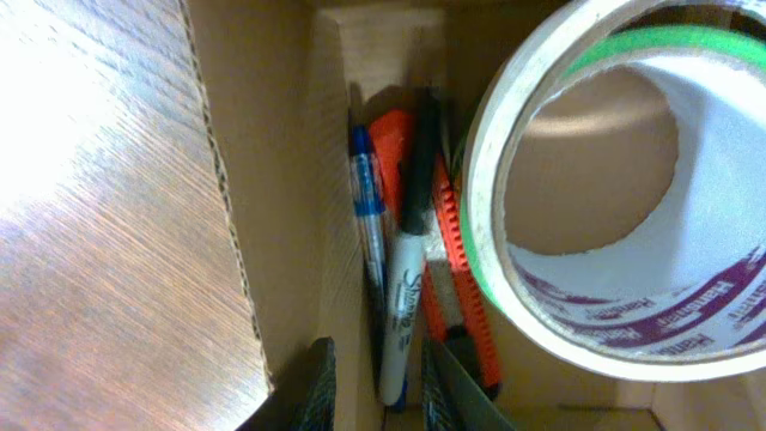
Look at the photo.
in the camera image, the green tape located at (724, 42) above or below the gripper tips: above
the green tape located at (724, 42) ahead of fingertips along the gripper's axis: 2.6 centimetres
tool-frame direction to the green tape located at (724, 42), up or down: up
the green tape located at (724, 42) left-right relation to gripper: right
